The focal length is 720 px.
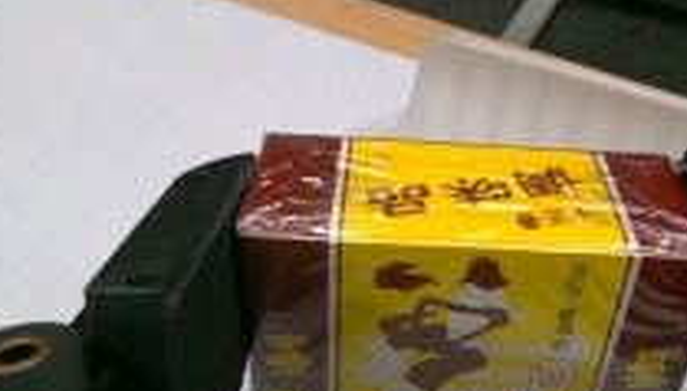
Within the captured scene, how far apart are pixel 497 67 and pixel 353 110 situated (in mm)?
129

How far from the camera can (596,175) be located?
0.291ft

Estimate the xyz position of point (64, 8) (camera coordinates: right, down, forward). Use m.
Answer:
(-0.159, -0.108, 0.418)

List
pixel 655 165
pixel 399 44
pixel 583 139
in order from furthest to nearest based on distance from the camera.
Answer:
pixel 399 44 → pixel 583 139 → pixel 655 165

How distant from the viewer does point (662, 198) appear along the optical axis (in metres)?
0.09

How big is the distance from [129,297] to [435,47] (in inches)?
8.14

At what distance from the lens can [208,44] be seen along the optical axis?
40.0 centimetres

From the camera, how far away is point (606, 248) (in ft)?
0.25

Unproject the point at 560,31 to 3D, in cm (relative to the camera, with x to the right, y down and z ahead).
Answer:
(51.1, -38.7, 162.4)

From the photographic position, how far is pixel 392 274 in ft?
0.26

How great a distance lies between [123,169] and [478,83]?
0.555 ft

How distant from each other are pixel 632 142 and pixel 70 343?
222mm

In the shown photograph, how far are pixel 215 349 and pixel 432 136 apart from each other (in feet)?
0.69

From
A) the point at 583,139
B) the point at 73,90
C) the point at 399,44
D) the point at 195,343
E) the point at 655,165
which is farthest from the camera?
the point at 399,44

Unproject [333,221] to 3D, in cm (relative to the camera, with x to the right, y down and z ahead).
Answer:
(-0.1, 0.3, 8.1)

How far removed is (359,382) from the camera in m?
0.09

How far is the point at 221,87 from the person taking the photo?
1.234ft

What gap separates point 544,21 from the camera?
1.62 meters

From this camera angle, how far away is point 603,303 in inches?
3.16

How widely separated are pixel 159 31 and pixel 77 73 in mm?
53

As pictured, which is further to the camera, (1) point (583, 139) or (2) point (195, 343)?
(1) point (583, 139)

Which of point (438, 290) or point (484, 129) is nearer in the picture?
point (438, 290)

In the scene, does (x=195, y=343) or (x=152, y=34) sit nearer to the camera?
(x=195, y=343)
